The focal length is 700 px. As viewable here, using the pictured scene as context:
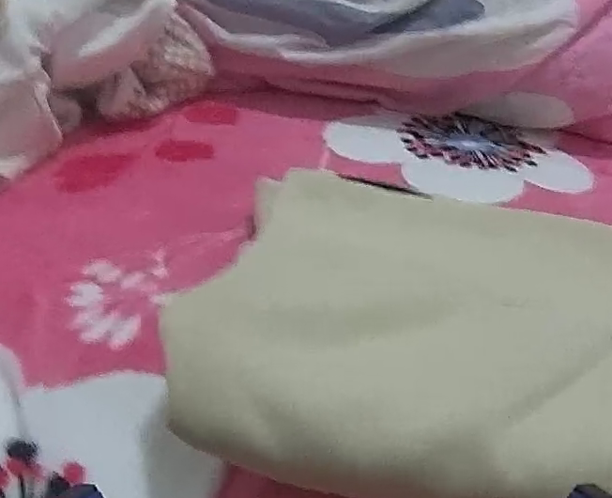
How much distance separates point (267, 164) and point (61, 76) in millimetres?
172

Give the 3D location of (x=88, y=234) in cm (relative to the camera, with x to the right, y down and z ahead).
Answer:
(-13.0, -1.0, 40.7)

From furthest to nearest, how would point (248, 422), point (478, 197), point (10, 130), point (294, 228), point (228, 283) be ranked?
point (478, 197), point (10, 130), point (294, 228), point (228, 283), point (248, 422)

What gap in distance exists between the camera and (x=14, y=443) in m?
0.263

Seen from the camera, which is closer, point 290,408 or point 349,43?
point 290,408

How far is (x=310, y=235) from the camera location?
1.180 ft

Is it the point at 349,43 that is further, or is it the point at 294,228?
the point at 349,43

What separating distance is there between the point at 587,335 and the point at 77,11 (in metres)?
0.398

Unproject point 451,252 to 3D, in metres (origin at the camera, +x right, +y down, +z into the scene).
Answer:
(0.076, 0.001, 0.365)

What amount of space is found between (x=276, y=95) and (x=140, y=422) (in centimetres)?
43.6

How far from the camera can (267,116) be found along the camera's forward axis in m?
0.617

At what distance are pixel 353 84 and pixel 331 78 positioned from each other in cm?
2.5

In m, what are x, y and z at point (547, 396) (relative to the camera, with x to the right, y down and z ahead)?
(0.100, 0.060, 0.275)

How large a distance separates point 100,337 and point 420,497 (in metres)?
0.169

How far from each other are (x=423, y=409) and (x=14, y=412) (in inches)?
6.70

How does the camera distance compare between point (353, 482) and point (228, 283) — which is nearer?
point (353, 482)

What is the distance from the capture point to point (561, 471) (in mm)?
249

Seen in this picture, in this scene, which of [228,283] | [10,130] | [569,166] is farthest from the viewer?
[569,166]

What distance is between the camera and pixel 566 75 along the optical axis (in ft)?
1.999

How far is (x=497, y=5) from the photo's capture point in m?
0.581

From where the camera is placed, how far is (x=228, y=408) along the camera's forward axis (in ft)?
0.796

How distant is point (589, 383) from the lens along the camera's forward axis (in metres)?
0.285

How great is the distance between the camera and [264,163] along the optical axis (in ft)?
1.763
